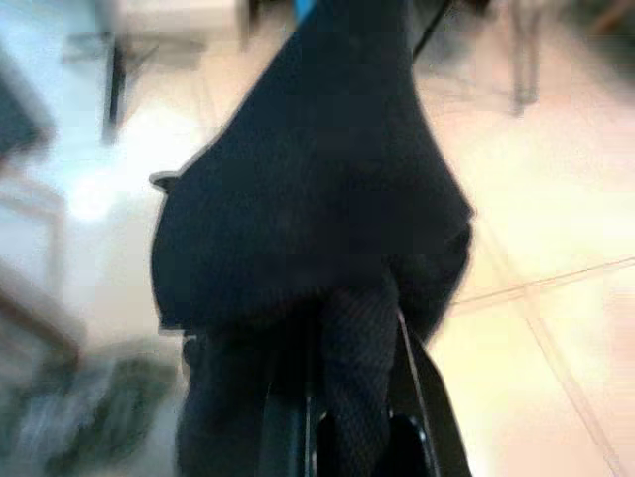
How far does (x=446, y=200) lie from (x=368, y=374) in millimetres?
35

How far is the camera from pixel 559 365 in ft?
2.595

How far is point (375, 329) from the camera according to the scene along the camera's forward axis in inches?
2.65

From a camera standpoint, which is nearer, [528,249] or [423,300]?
[423,300]

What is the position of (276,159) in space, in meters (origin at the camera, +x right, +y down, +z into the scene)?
(-0.008, -0.014, 0.073)

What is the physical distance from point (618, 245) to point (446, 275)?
3.421ft

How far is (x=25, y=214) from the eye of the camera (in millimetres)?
836

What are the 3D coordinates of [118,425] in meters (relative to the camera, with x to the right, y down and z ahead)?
(-0.306, 0.285, 0.612)

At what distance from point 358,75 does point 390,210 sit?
0.024 m

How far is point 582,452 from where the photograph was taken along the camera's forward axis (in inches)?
28.76

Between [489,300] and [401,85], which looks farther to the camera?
[489,300]

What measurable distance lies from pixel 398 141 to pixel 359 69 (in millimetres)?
14

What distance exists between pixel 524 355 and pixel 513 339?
0.035 m

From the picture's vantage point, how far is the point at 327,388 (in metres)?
0.065

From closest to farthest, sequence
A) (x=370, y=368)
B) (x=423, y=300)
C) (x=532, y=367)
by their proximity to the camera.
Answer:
(x=370, y=368) < (x=423, y=300) < (x=532, y=367)

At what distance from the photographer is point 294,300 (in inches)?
2.95

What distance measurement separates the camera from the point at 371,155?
0.070 meters

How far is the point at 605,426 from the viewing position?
74.7 cm

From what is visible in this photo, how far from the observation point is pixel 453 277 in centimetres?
10.4

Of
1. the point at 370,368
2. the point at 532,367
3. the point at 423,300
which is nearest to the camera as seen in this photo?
the point at 370,368

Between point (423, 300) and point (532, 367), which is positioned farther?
point (532, 367)

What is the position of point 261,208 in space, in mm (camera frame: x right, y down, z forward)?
(-11, -6, 75)
